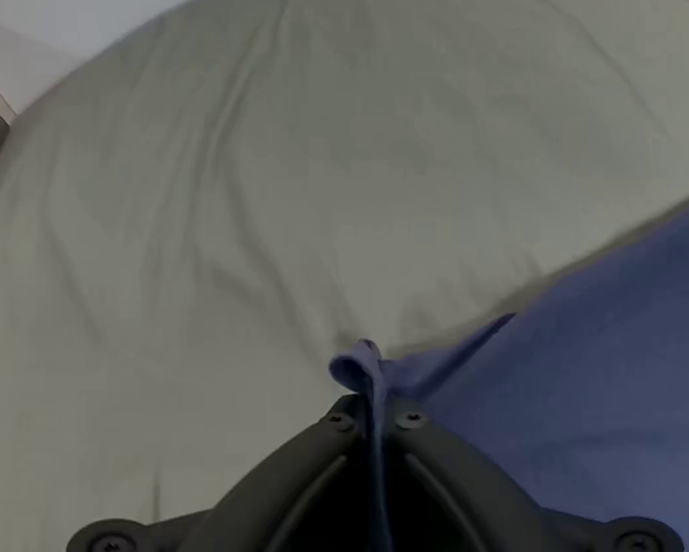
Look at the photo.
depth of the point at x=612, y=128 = 158 millimeters
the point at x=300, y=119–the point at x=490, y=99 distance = 118 millimeters
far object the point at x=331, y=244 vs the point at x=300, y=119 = the point at x=300, y=119
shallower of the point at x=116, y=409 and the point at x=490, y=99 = the point at x=116, y=409
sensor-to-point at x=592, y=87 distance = 177 millimeters
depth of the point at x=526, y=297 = 133 millimeters
